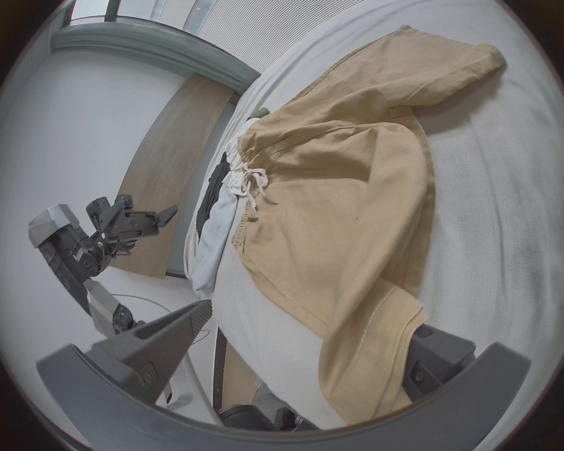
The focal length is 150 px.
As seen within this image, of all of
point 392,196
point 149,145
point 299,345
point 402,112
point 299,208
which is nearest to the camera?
point 392,196

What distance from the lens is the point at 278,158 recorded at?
233 millimetres

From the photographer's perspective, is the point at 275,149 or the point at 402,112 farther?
the point at 275,149

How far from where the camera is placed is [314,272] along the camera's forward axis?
0.525 ft

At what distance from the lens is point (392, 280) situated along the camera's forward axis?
9.8 centimetres

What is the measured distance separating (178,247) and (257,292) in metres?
0.803

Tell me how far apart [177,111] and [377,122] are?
1236mm

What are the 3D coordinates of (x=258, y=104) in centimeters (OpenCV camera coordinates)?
(-9.1, -47.2, 50.6)

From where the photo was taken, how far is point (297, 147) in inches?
7.78

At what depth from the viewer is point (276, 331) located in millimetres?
175

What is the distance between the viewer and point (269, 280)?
20.2 centimetres

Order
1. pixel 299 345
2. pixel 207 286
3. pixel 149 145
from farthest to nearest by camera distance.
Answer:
pixel 149 145, pixel 207 286, pixel 299 345

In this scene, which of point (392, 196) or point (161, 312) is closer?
point (392, 196)

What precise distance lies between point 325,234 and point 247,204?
191 mm

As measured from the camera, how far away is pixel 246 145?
29.2cm

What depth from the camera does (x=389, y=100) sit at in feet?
0.336

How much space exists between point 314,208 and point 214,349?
1376mm

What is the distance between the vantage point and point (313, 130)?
0.570ft

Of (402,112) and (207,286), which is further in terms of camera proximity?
(207,286)

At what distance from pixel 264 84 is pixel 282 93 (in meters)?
0.381

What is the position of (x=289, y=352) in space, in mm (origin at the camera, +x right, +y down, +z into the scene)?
(8, 150, 151)

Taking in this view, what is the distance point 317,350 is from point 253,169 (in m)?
0.293

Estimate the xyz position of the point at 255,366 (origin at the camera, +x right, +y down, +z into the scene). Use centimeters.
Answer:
(-4.2, 21.8, 18.4)
